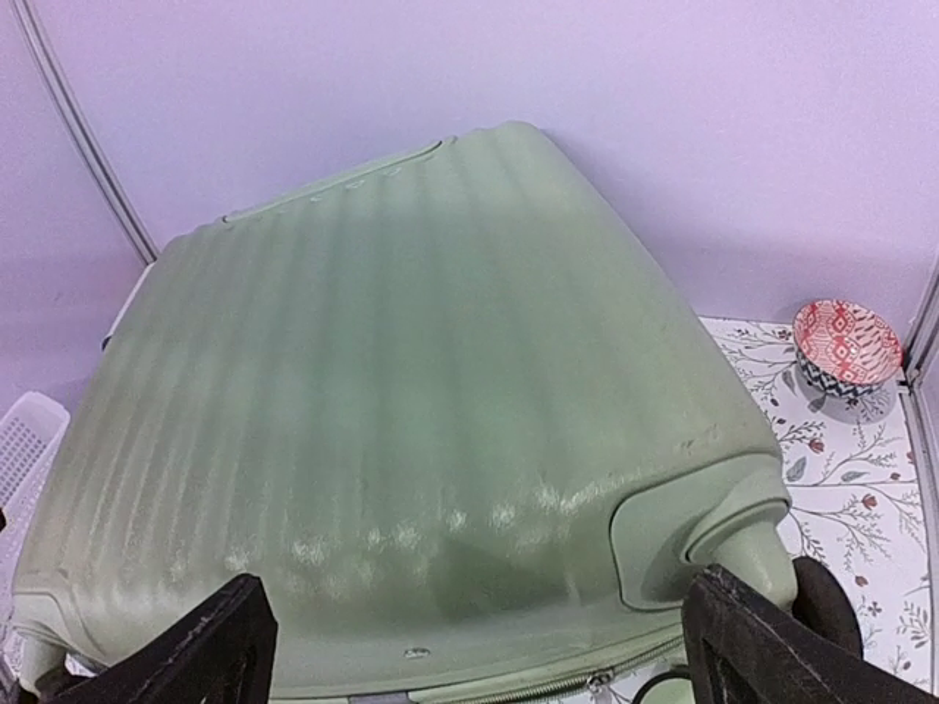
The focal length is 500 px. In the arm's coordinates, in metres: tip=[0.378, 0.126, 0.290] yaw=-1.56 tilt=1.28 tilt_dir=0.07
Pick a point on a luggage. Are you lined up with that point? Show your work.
Luggage: at (413, 392)
Spot straight below the gripper: (510, 646)
Gap right in the image ≈ -0.033 m
Gap up in the image ≈ 0.100 m
Image right, in the arm's axes = (cos(yaw), sin(yaw)) = (cos(-1.56), sin(-1.56)) = (0.011, -1.000)
Image up, in the arm's axes = (-sin(yaw), cos(yaw)) = (1.000, 0.011)
Move = gap right * image right + gap up * image up = -0.033 * (0.011, -1.000) + 0.100 * (1.000, 0.011) = (0.100, 0.034) m
Goal = tip + move = (0.378, 0.126) + (0.100, 0.034) = (0.478, 0.160) m
Length of the move = sqrt(0.100^2 + 0.034^2) = 0.106 m
Lined up (within 0.02 m)? 0.106 >= 0.02, so no
